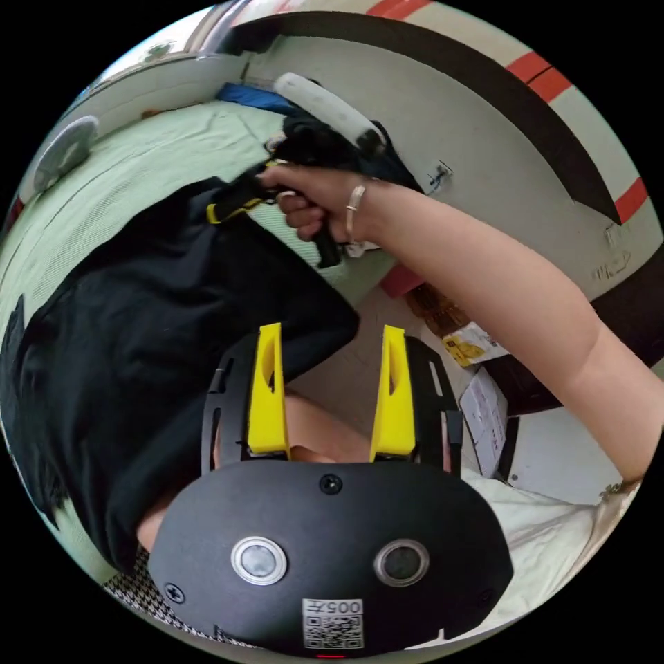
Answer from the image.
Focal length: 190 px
range to the point at 456,355 (mm) ... 1325
farther object (the point at 283,227 | the point at 195,240) ... point at 283,227
the point at 292,478 distance to camera (mm) ... 47
the point at 264,310 depth estimate (mm) ... 266
the point at 283,227 → the point at 456,355 length (mm) ... 1471
Euclidean distance the point at 194,249 to the point at 195,240 (mm) ... 18
the point at 346,331 distance to camera (mm) ... 310
